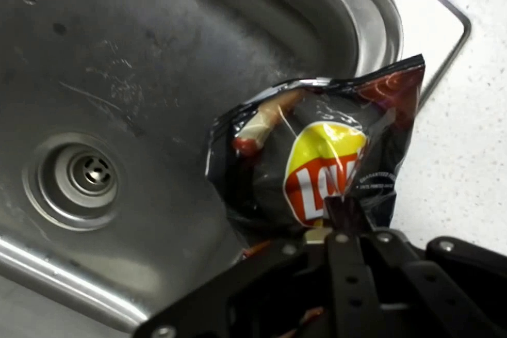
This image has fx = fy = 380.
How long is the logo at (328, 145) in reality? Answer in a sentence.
The length of the logo at (328, 145) is about 4.5 centimeters.
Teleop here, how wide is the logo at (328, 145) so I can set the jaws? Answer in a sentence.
In reality, the logo at (328, 145) is 2.7 centimeters wide.
